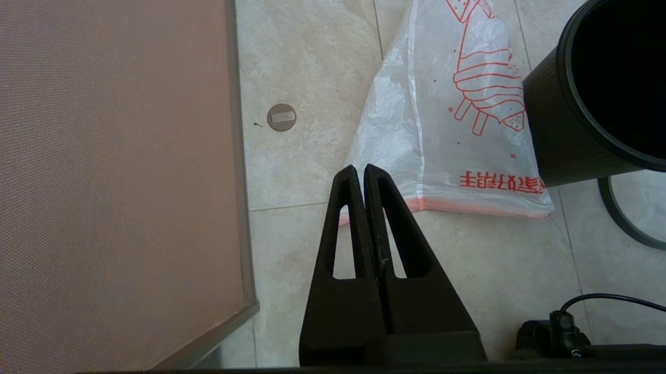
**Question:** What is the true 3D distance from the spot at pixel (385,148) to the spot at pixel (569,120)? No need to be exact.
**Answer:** Approx. 277 mm

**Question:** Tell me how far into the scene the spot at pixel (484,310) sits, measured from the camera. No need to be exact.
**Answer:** Approx. 622 mm

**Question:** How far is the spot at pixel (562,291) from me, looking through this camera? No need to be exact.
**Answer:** Approx. 626 mm

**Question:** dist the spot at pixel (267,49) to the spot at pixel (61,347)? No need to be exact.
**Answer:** Approx. 648 mm

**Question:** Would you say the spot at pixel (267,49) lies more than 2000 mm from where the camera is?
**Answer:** No

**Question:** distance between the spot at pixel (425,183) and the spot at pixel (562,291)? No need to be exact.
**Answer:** Approx. 327 mm

